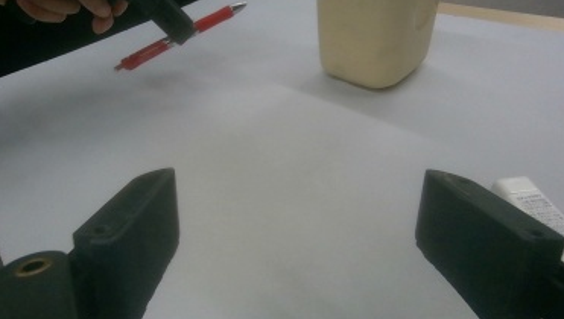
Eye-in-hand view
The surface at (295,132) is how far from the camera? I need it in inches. 10.7 inches
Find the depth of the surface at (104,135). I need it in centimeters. 29.8 centimeters
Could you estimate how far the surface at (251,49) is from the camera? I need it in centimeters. 40.2 centimeters
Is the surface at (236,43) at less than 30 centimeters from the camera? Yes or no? no
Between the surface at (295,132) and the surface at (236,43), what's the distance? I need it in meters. 0.205 meters
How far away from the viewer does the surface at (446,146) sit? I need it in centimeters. 24.4 centimeters
